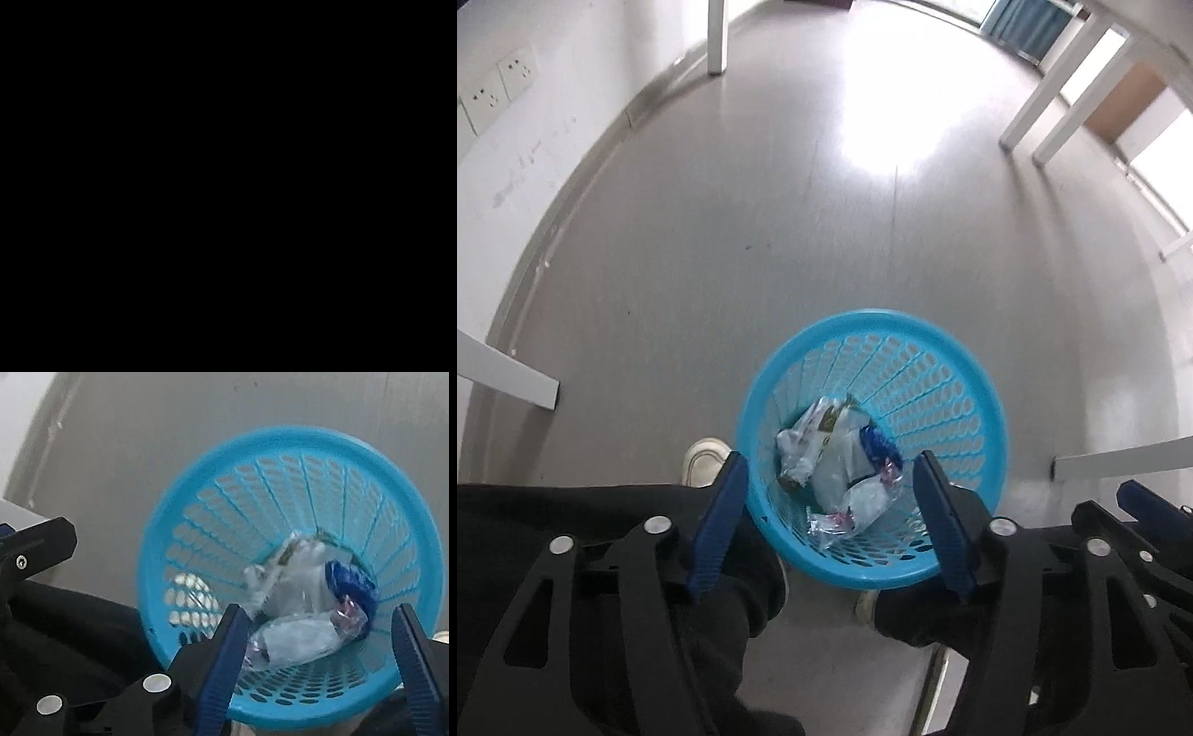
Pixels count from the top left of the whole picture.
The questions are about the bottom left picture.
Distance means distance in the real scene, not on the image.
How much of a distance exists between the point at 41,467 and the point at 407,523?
788mm

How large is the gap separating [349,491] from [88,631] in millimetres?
295

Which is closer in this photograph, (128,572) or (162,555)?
(162,555)

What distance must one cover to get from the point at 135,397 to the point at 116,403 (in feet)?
0.157

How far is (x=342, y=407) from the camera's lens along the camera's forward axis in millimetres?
593

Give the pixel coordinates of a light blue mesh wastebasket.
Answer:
[211,477]

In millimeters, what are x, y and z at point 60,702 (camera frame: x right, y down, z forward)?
(-41, 35, 79)

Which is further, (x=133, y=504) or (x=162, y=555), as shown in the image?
(x=133, y=504)

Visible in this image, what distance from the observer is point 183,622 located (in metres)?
0.383

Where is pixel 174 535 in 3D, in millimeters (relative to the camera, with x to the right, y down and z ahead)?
(-52, -17, 383)

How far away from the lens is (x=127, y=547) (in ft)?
2.199

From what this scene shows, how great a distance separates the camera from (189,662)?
0.099 m

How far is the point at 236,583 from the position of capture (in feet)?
1.757

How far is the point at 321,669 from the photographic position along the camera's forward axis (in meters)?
0.404

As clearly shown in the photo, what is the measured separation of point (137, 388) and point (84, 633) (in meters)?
0.612

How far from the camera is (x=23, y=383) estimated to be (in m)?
0.689

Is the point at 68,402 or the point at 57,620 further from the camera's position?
the point at 68,402

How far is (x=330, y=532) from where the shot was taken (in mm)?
518
